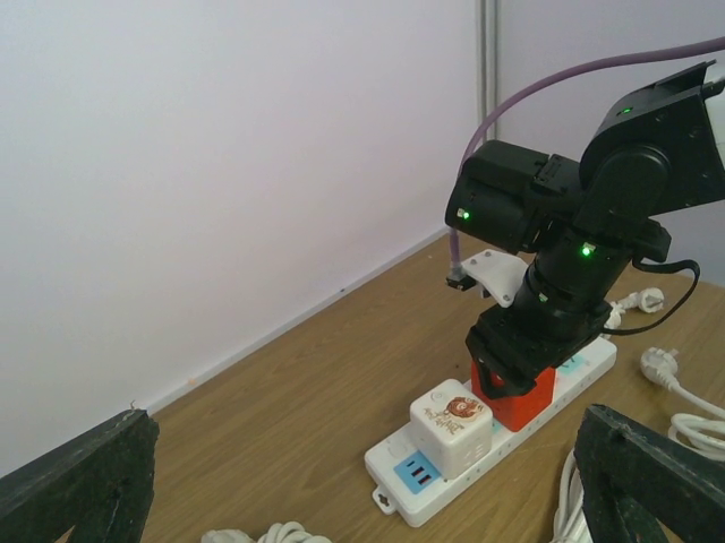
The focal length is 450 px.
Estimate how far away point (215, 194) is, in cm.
55.1
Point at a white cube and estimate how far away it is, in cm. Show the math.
Location: (451, 423)
Edges: (424, 395), (480, 458)
Span in the image = √((480 − 424)² + (458 − 395)²) = 84 px
Physical span ≈ 7.5 cm
Depth = focal length × physical span ÷ span in the image = 450 × 7.5 ÷ 84 = 40.2 cm
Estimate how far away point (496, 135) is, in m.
0.825
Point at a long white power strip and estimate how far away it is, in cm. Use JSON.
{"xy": [399, 494], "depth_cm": 39.5}
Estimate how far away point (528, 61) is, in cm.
71.2
